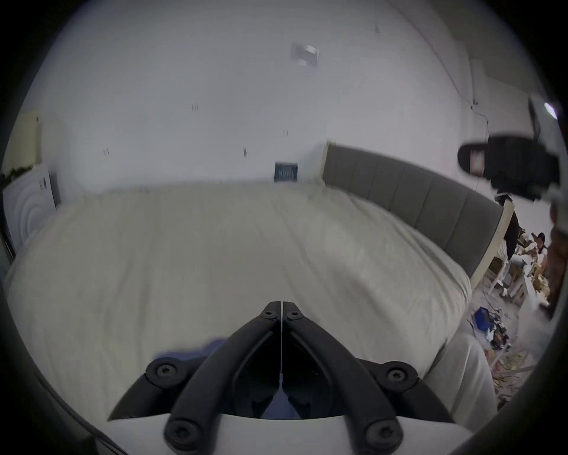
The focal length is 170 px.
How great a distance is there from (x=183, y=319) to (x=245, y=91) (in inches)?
45.36

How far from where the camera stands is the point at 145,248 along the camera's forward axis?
0.34m

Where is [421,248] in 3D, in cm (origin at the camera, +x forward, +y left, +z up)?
(49.0, -51.0, -7.6)

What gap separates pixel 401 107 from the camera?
1211 mm

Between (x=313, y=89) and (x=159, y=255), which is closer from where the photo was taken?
(x=159, y=255)

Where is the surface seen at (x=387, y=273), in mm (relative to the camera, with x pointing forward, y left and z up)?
(399, -287, -124)

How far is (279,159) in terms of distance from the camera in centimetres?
111.4

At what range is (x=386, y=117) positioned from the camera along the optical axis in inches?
48.26

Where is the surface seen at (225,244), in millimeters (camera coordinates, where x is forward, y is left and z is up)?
(425, 155, -43)

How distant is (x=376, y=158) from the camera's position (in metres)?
0.74

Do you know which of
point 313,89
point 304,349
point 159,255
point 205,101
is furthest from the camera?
point 313,89

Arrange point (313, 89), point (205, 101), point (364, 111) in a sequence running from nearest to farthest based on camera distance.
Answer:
1. point (205, 101)
2. point (313, 89)
3. point (364, 111)

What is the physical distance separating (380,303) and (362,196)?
66.9 cm

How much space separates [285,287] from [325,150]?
1110mm

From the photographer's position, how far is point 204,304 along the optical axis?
0.27 meters

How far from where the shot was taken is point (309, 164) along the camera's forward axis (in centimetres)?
121.7

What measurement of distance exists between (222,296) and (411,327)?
40.2cm

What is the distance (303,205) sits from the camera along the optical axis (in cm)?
71.5

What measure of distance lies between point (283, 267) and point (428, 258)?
51.4 centimetres

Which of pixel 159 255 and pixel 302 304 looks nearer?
pixel 302 304

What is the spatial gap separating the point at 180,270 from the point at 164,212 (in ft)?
1.10

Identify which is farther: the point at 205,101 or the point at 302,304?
the point at 205,101

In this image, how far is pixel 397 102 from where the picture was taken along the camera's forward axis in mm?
1171
